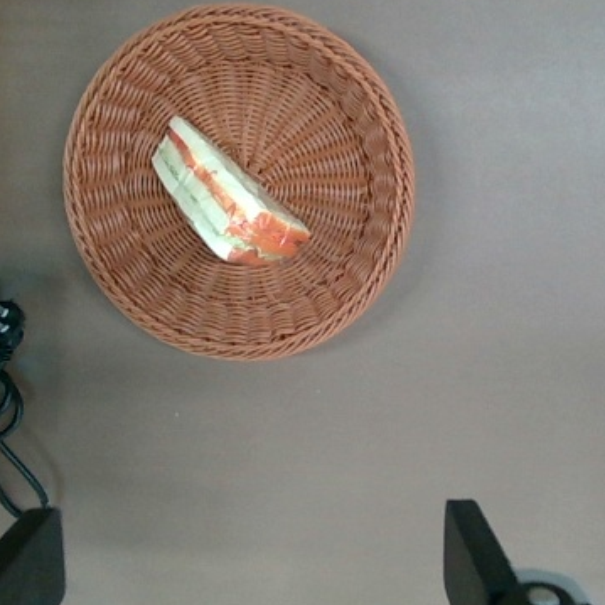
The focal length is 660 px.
To centre the round reddish-brown wicker basket seen at 145,292 in a zoomed-in view, which direction should the view window pan, right or left?
Answer: left
Would the sandwich seen at 226,194 slide through a gap that the round reddish-brown wicker basket seen at 145,292 only barely fits through?
Answer: yes
Swinging the camera left or right would put the round reddish-brown wicker basket seen at 145,292 closer to the centre of view. Which is it?
Answer: left
